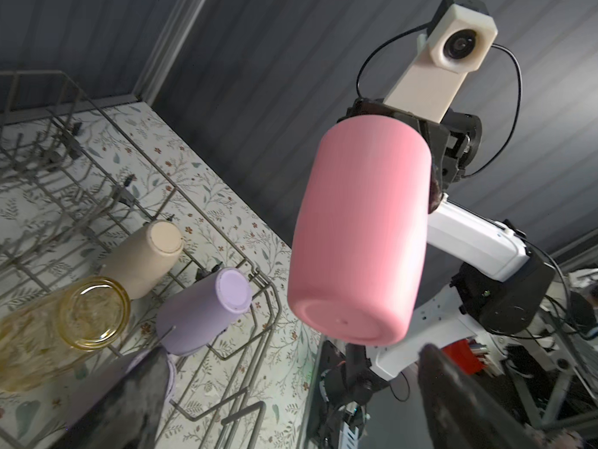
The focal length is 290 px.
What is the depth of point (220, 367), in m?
0.489
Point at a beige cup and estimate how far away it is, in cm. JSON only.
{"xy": [147, 253], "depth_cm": 37.2}
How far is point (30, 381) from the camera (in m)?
0.278
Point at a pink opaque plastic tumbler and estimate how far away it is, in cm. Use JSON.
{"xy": [358, 257], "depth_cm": 13.0}
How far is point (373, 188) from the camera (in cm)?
14.4
